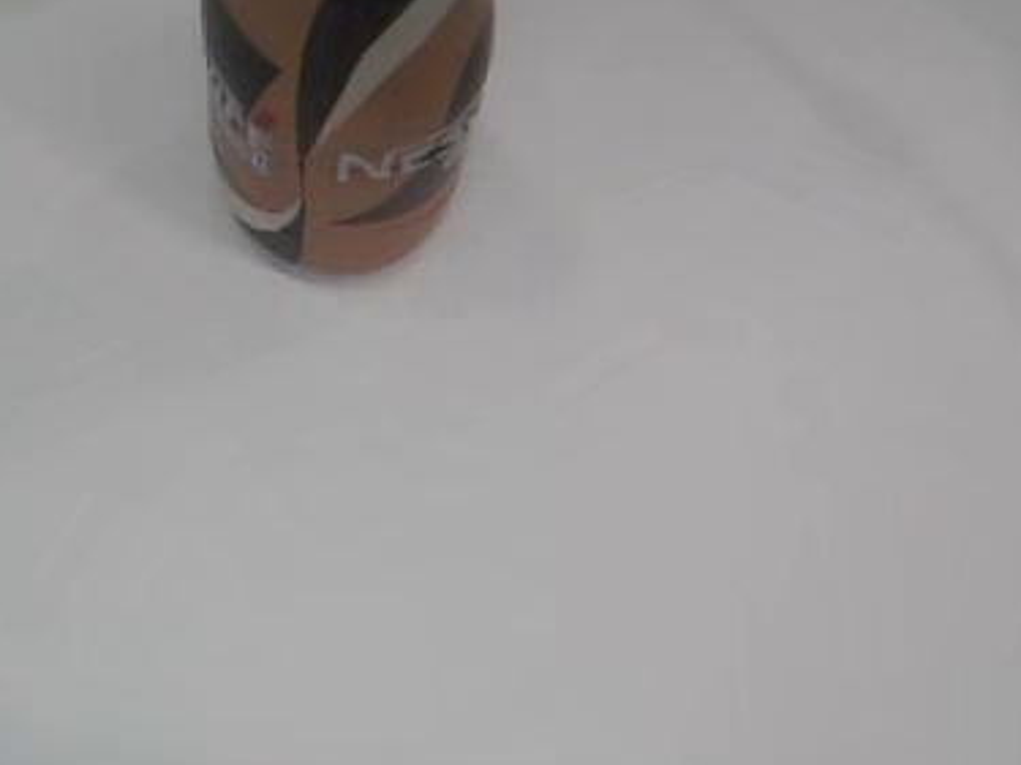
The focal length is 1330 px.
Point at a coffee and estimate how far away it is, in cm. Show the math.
Location: (347, 134)
Edge pixels: (208, 123), (472, 123)
Size in pixels = 472 − 208 = 264 px
True size ≈ 5.6 cm
Distance = focal length × true size ÷ size in pixels = 1330 × 5.6 ÷ 264 = 28.2 cm
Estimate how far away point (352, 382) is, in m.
0.326
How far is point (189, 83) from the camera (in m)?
0.330
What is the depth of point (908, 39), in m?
0.376
